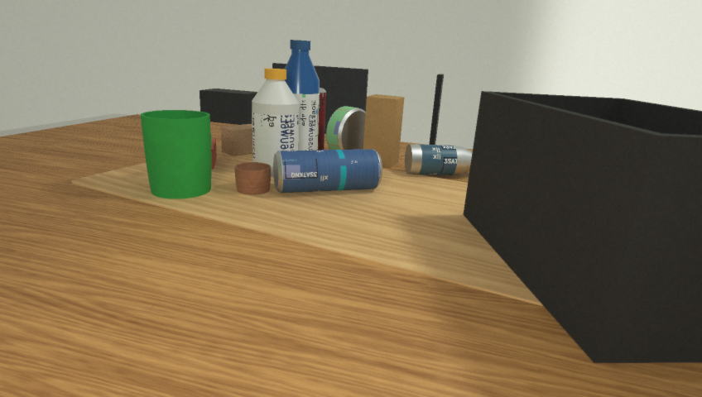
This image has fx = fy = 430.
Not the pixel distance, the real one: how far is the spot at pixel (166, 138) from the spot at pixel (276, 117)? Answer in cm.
15.6 cm
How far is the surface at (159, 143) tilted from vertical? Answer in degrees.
1°
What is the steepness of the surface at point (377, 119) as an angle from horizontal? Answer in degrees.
90°
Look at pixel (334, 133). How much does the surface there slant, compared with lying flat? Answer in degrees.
87°
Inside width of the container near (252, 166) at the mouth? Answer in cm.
4.0 cm
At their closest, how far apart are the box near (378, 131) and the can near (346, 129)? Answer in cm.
1.2 cm
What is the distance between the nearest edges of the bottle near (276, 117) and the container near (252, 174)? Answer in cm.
4.2 cm
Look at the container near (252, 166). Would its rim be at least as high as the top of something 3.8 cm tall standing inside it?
no
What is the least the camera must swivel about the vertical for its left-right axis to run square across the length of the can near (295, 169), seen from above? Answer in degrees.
72°
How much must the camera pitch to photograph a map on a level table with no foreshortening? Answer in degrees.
71°
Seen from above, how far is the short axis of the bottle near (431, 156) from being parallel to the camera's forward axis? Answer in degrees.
7°
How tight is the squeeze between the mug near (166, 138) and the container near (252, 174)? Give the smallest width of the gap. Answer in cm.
2.8 cm
